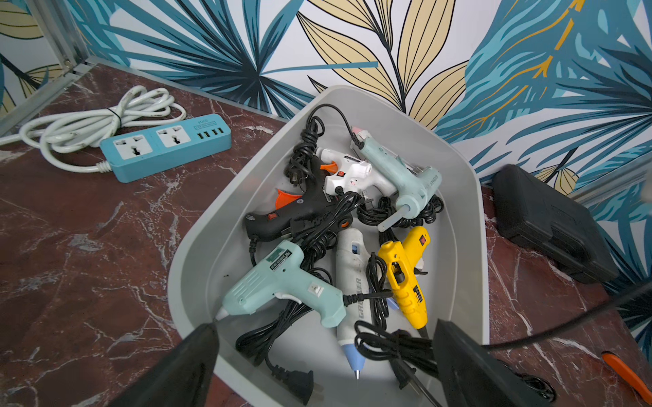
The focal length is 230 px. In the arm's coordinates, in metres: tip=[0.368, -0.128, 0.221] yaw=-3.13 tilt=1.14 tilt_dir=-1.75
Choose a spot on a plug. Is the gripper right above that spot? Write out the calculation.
Plug: at (300, 380)
Going straight down, the gripper lands at: (260, 361)
Gap right in the picture ≈ 0.042 m
Gap up in the picture ≈ -0.015 m
Picture right, in the arm's axes = (cos(yaw), sin(yaw)) = (cos(-3.13), sin(-3.13)) = (-1.000, -0.012)
Picture up, in the arm's axes = (-sin(yaw), cos(yaw)) = (0.012, -1.000)
Move = gap right × picture right + gap up × picture up = 0.042 × (-1.000, -0.012) + (-0.015) × (0.012, -1.000) = (-0.042, 0.014) m
New position = tip + move = (0.368, -0.128) + (-0.042, 0.014) = (0.326, -0.114) m
Distance to move = √((-0.042)² + 0.014²) = 0.044 m
Lined up (within 0.02 m)? 0.044 ≥ 0.02, so no
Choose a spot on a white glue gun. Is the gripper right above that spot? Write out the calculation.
White glue gun: at (351, 167)
Going straight down, the gripper lands at: (260, 361)
Gap right in the picture ≈ 0.097 m
Gap up in the picture ≈ 0.242 m
Picture right, in the arm's axes = (cos(yaw), sin(yaw)) = (cos(-3.13), sin(-3.13)) = (-1.000, -0.012)
Picture up, in the arm's axes = (-sin(yaw), cos(yaw)) = (0.012, -1.000)
Move = gap right × picture right + gap up × picture up = 0.097 × (-1.000, -0.012) + 0.242 × (0.012, -1.000) = (-0.094, -0.243) m
New position = tip + move = (0.368, -0.128) + (-0.094, -0.243) = (0.274, -0.371) m
Distance to move = √((-0.094)² + (-0.243)²) = 0.261 m
Lined up (within 0.02 m)? 0.261 ≥ 0.02, so no
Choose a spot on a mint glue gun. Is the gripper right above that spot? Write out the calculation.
Mint glue gun: at (417, 187)
Going straight down, the gripper lands at: (260, 361)
Gap right in the picture ≈ 0.207 m
Gap up in the picture ≈ 0.223 m
Picture right, in the arm's axes = (cos(yaw), sin(yaw)) = (cos(-3.13), sin(-3.13)) = (-1.000, -0.012)
Picture up, in the arm's axes = (-sin(yaw), cos(yaw)) = (0.012, -1.000)
Move = gap right × picture right + gap up × picture up = 0.207 × (-1.000, -0.012) + 0.223 × (0.012, -1.000) = (-0.204, -0.225) m
New position = tip + move = (0.368, -0.128) + (-0.204, -0.225) = (0.164, -0.353) m
Distance to move = √((-0.204)² + (-0.225)²) = 0.304 m
Lined up (within 0.02 m)? 0.304 ≥ 0.02, so no
